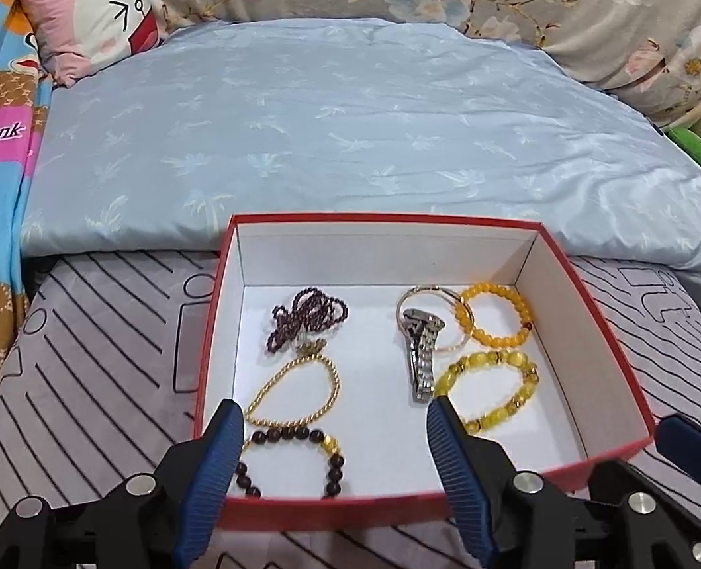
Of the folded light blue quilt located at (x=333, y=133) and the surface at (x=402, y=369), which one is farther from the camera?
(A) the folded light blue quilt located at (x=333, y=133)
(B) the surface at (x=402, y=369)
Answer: A
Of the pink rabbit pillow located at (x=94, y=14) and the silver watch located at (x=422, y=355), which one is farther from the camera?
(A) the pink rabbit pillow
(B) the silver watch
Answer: A
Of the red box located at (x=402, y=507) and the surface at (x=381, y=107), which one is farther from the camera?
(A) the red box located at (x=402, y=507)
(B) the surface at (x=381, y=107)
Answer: B
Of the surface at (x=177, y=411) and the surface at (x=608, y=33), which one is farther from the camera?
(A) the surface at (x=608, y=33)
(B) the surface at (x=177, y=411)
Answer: A
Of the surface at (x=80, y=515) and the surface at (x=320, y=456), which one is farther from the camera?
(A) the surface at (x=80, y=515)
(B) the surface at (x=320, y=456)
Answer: B
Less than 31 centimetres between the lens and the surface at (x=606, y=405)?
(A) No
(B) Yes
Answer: B
